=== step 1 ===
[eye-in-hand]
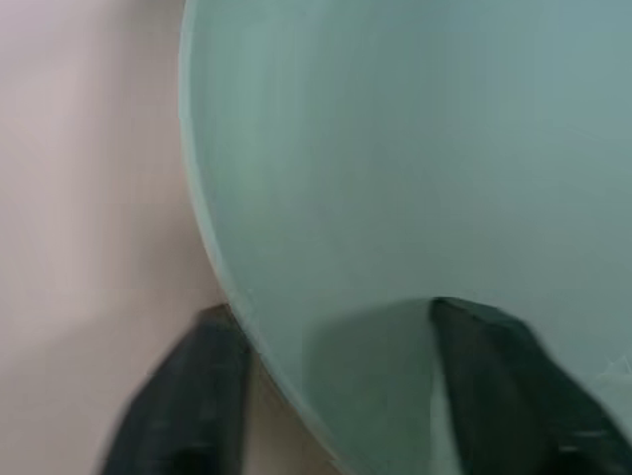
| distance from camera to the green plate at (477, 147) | 11.5 cm |
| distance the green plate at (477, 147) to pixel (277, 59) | 4.6 cm |
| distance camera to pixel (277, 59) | 11.2 cm |
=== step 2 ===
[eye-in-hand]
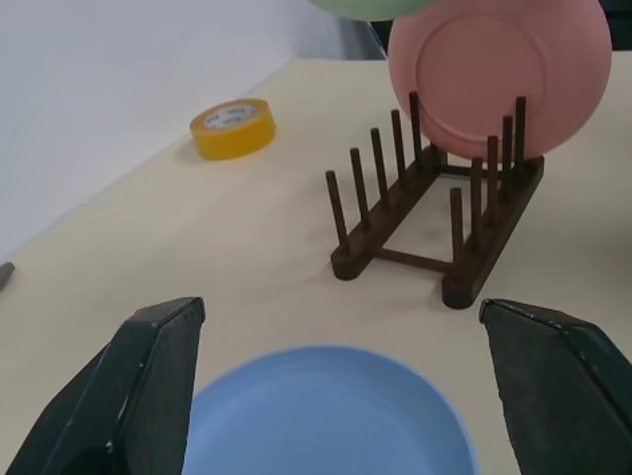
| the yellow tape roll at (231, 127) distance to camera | 65.7 cm |
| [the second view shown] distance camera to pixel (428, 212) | 48.1 cm |
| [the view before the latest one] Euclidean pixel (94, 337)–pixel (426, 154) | 7.6 cm |
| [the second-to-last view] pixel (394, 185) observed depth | 11.1 cm |
